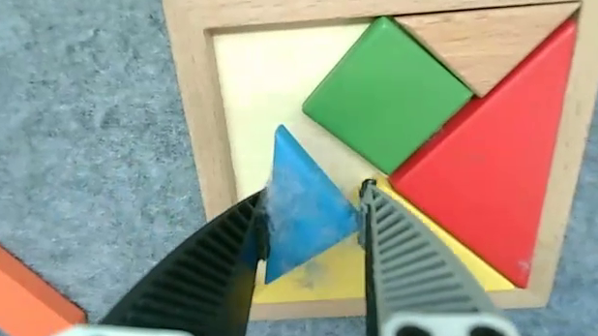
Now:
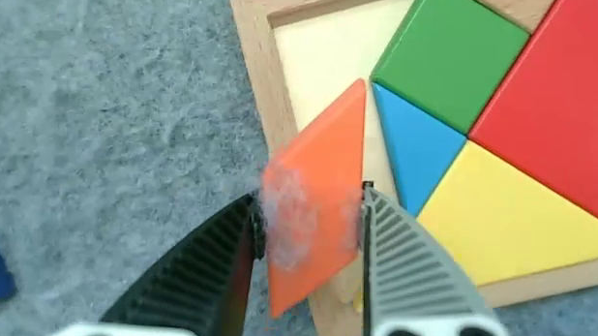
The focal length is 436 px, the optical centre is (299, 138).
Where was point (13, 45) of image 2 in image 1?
out of view
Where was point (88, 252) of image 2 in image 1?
[17, 208]
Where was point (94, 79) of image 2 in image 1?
[19, 47]
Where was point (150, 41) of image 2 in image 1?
[83, 16]
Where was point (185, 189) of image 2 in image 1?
[116, 169]
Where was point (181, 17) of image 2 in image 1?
out of view
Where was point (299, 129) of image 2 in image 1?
[237, 135]
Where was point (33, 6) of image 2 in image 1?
out of view
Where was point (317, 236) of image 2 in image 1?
hidden
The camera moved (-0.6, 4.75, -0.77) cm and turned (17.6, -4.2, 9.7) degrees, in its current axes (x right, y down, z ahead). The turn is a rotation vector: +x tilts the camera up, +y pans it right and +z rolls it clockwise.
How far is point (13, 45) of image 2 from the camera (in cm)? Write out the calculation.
Match in image 1: out of view, so can't triangulate
Depth ≈ 14.4 cm
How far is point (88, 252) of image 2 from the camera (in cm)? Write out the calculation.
Match in image 1: (17, 208)
Lens distortion: small
Without the rotation = (17, 208) rotated by (-17.6, 4.2, -9.7) degrees = (59, 400)
Disparity in y = 400 - 252 = 148 px
Pixels from centre = 400 - 138 = 262 px
Depth = (focal length · move down - pixels from centre · move ahead) / disparity = (436 · 4.75 - 262 · (-0.77)) / 148 = (2071 - (-201.74)) / 148 = 2272.74 / 148 = 15.4 cm
